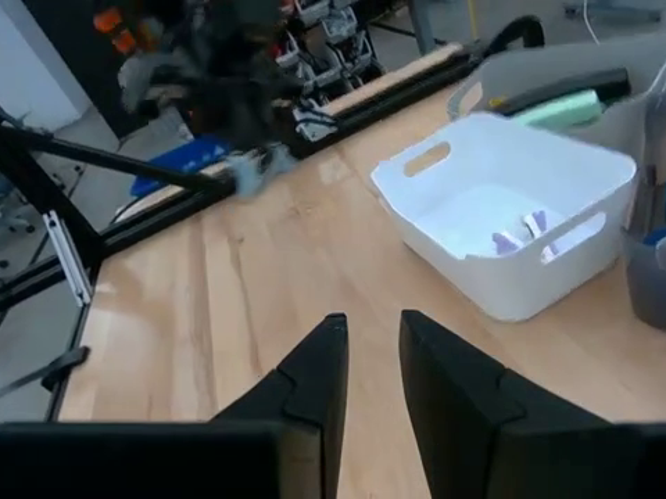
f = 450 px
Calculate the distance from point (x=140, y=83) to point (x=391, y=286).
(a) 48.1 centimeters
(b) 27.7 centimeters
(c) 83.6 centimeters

b

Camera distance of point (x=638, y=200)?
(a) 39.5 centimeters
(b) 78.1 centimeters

a

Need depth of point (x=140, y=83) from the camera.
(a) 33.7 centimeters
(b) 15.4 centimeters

a

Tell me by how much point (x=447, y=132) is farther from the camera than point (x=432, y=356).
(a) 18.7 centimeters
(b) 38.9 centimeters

b

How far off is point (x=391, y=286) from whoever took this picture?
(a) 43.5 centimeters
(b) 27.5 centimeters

a

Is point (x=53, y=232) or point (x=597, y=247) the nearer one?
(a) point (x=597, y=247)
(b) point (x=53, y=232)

a

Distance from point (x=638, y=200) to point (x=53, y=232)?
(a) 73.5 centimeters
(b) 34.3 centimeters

a

